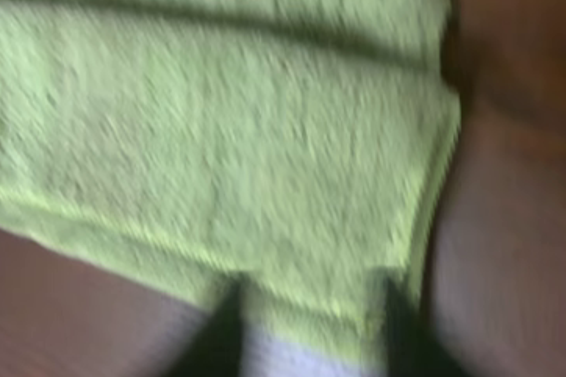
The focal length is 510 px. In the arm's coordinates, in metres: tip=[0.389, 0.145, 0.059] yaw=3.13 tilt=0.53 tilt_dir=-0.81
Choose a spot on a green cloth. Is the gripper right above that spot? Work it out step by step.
Green cloth: pixel (180, 113)
Going straight down, the gripper lands at: (384, 227)
Error right in the image ~ -0.075 m
Error up in the image ~ 0.032 m
Image right, in the arm's axes = (cos(yaw), sin(yaw)) = (cos(3.13), sin(3.13)) = (-1.000, 0.012)
Image up, in the arm's axes = (-sin(yaw), cos(yaw)) = (-0.012, -1.000)
Move = error right * image right + error up * image up = -0.075 * (-1.000, 0.012) + 0.032 * (-0.012, -1.000) = (0.075, -0.033) m
New position = tip + move = (0.389, 0.145) + (0.075, -0.033) = (0.464, 0.112) m
Length of the move = sqrt(0.075**2 + (-0.033)**2) = 0.082 m
Lined up (within 0.02 m)? 0.082 >= 0.02, so no
